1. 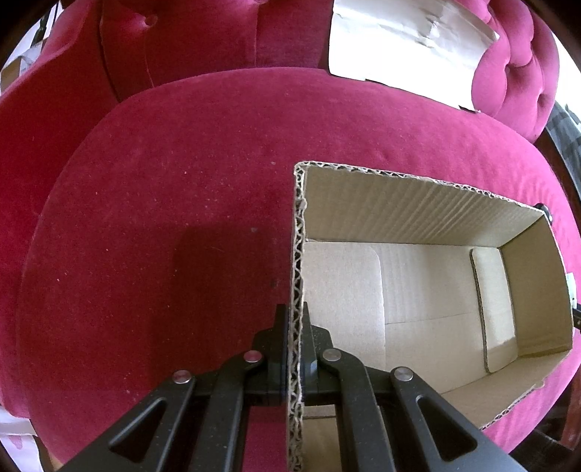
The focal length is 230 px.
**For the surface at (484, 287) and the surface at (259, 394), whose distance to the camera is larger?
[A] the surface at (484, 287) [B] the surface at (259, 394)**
A

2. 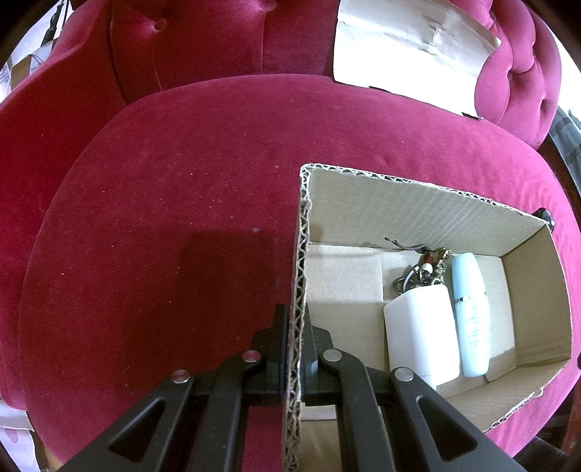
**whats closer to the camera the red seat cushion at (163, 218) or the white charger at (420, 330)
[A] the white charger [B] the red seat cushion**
A

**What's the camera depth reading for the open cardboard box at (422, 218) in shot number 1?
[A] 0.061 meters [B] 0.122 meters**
B

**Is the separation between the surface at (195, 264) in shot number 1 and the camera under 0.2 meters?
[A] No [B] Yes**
B

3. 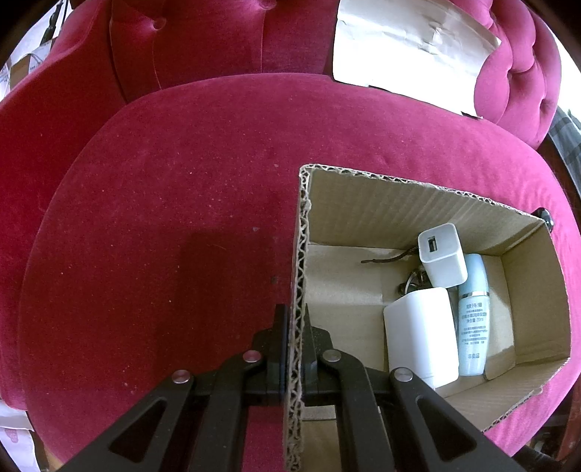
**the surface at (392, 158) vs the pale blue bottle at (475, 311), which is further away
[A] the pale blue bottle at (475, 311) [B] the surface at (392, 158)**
B

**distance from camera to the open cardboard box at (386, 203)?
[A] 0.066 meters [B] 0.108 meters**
B

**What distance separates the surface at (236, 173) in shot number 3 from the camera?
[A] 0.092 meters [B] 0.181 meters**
B

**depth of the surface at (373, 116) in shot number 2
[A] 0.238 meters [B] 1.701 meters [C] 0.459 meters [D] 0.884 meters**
A

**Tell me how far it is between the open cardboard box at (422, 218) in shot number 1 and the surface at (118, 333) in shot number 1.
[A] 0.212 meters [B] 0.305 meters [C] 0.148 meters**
A

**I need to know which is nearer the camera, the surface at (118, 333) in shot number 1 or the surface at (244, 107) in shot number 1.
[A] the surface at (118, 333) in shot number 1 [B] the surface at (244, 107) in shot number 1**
A

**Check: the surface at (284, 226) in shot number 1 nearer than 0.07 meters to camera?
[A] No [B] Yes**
A

